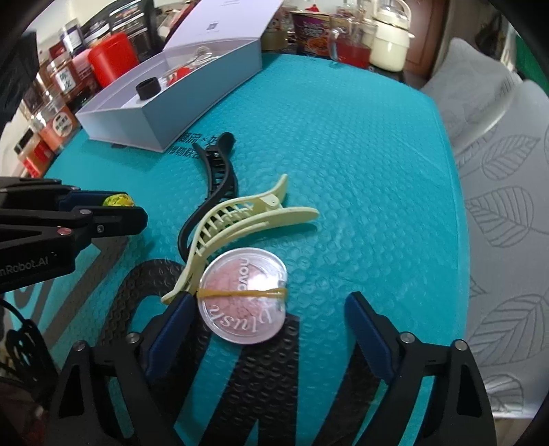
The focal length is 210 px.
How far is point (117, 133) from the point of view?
18.4 centimetres

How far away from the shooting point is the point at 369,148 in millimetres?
167

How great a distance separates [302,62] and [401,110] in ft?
0.591

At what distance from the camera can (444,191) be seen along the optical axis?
14.0 centimetres

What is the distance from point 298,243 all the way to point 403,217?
8.3 cm

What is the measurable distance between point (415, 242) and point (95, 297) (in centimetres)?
24.6

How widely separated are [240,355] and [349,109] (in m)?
0.251

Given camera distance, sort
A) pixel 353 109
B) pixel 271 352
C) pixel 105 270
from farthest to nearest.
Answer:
pixel 353 109, pixel 105 270, pixel 271 352

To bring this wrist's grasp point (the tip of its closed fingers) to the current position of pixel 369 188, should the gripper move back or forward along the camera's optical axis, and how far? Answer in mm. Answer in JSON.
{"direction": "forward", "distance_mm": 19}

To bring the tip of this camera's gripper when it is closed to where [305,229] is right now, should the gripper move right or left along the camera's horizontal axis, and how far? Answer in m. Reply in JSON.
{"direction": "right", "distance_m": 0.022}

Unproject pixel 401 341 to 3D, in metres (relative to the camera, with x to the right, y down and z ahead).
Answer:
(0.053, 0.043, 0.065)

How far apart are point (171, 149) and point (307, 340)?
20.3 cm

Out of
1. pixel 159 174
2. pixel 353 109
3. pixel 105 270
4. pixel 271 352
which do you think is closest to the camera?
pixel 271 352

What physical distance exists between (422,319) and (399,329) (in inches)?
0.76

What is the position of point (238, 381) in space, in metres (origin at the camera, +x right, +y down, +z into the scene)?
(-0.018, 0.083, 0.097)

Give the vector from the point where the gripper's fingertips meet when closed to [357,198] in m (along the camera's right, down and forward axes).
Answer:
(0.063, -0.063, 0.016)

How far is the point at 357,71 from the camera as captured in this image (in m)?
0.239

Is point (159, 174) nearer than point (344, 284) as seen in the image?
No

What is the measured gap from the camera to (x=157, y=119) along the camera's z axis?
0.155m

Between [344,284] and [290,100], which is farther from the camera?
[290,100]

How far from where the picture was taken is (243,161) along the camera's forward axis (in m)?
0.167

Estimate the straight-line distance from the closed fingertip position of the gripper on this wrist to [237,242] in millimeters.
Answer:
39

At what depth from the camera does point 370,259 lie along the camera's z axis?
0.124 metres

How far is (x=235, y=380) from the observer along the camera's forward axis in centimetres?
9.8

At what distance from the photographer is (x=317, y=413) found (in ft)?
0.279

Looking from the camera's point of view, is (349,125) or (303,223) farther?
(349,125)

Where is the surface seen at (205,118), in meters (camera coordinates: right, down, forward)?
(-0.072, -0.128, 0.203)
